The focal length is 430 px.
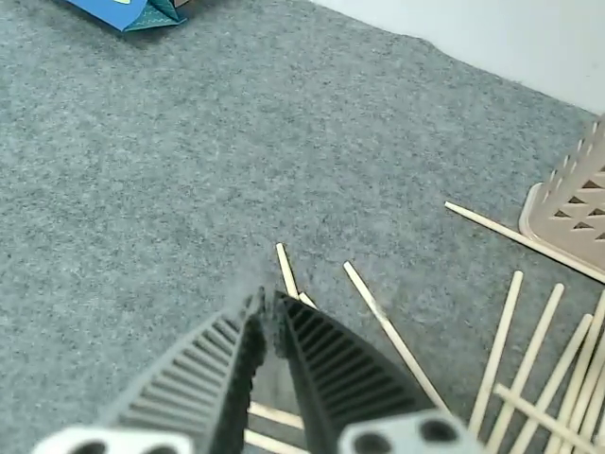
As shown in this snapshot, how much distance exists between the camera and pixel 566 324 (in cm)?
28.5

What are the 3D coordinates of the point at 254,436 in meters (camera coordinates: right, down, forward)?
(-0.024, 0.107, 0.221)

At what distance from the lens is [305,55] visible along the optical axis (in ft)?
1.36

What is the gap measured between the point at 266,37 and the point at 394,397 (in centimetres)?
40.8

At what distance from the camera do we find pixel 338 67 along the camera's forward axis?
41.2 centimetres

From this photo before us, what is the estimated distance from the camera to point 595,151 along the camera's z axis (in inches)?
10.48

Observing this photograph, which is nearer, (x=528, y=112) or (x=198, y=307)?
(x=198, y=307)

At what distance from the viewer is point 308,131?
35.5cm

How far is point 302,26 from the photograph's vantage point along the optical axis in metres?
0.44

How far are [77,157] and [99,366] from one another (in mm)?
155

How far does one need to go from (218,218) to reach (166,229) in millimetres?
35

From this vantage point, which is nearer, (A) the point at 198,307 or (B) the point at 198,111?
(A) the point at 198,307

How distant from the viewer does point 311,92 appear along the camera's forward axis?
0.39 metres

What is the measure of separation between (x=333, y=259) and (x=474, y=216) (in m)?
0.12

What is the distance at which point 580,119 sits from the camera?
1.371 feet

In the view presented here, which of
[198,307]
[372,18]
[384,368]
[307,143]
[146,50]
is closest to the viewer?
[384,368]

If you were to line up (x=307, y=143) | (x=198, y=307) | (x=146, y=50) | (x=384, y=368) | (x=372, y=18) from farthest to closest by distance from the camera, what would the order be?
(x=372, y=18)
(x=146, y=50)
(x=307, y=143)
(x=198, y=307)
(x=384, y=368)

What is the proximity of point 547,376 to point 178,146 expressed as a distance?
297 mm

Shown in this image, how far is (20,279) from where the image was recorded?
251mm

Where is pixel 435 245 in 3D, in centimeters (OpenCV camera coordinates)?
(9.7, 1.2, 30.8)

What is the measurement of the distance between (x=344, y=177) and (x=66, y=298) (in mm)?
205

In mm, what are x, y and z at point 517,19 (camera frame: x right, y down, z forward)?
(205, -198, 404)

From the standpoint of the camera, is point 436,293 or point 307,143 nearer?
point 436,293
